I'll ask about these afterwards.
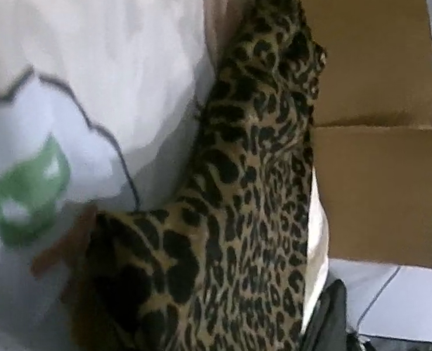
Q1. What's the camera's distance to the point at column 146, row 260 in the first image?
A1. Approximately 18 centimetres.

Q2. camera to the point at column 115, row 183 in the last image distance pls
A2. Its depth is about 20 centimetres.

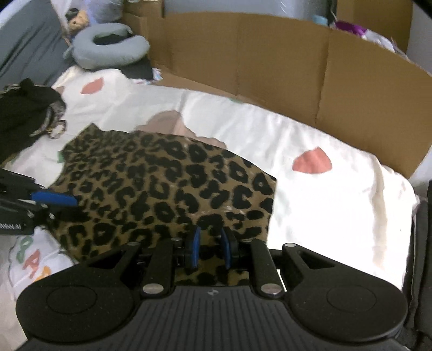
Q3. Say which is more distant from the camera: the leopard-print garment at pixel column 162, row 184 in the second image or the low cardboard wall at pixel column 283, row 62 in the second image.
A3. Farther: the low cardboard wall

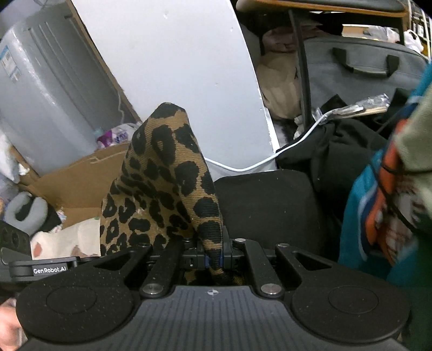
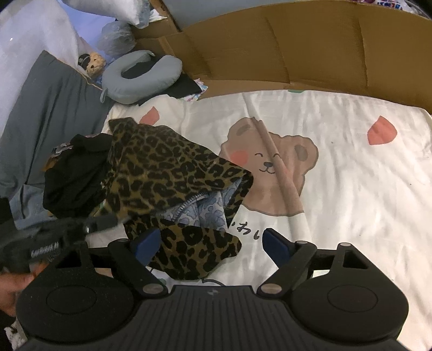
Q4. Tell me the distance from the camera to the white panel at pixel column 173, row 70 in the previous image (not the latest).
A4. Somewhere near 30 centimetres.

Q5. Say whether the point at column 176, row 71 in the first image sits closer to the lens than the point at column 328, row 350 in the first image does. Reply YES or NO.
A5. YES.

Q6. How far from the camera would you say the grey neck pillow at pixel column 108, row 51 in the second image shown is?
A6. 46 centimetres or so.

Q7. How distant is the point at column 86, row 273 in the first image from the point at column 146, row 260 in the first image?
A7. Somewhere around 3 centimetres.

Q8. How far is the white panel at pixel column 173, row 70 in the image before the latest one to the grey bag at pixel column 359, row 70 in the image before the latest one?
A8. It comes to 44 centimetres.

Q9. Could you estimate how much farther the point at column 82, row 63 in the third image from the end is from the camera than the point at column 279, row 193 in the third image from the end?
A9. Looks like 21 centimetres.

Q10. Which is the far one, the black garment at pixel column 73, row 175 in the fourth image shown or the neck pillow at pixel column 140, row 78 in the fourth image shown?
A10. The neck pillow is deeper.

